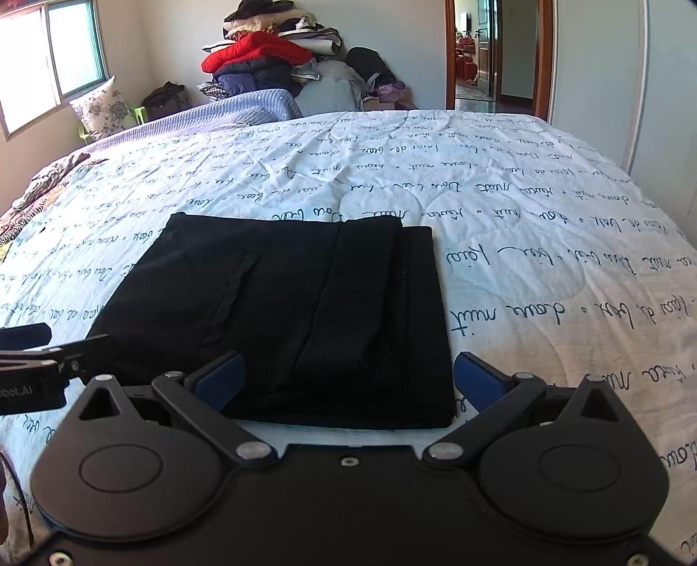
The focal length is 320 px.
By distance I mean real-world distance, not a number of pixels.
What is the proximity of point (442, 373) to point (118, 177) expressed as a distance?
77.4 centimetres

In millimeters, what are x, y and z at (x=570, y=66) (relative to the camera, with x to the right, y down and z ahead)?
(889, -884, 857)

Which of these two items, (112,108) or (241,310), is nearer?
(241,310)

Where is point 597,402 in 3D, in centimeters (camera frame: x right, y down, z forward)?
(6.9, 3.3, 6.7)

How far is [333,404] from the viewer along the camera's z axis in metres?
0.170

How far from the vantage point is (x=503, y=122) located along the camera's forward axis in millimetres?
553

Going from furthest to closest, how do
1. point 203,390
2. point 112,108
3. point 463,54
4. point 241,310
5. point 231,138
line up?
point 463,54
point 112,108
point 231,138
point 241,310
point 203,390

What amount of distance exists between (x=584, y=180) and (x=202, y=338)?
0.482m

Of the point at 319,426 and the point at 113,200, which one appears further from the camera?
the point at 113,200

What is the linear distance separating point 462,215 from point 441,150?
18.8 centimetres

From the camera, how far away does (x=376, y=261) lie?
228 mm

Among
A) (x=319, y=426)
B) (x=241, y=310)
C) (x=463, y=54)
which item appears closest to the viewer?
(x=319, y=426)

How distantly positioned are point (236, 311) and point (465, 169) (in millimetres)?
335

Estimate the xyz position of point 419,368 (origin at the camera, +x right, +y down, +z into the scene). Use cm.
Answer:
(4.0, 5.0, 18.3)

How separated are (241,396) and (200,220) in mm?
203

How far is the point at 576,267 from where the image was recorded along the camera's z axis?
0.771ft

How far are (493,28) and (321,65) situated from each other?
106.45 inches

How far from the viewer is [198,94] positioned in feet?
7.665

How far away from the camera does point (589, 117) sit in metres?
0.828

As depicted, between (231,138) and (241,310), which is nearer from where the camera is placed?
(241,310)

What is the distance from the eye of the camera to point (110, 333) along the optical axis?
0.194 m

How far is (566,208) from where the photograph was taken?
0.301 metres

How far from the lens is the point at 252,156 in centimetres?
50.2
